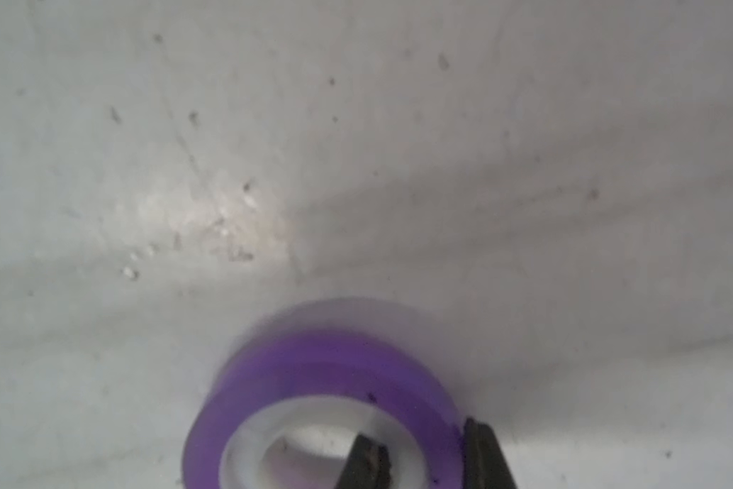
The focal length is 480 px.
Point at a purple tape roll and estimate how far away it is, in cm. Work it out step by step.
Location: (317, 387)
Endpoints: (184, 454), (460, 447)
Size in pixels = sqrt((460 - 184)^2 + (454 - 447)^2) = 276 px
Actual size: about 5.3 cm
Depth = focal length * actual size / size in pixels = 480 * 5.3 / 276 = 9.2 cm
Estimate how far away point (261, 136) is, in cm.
7.5
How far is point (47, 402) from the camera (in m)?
0.094
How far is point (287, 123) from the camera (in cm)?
7.4
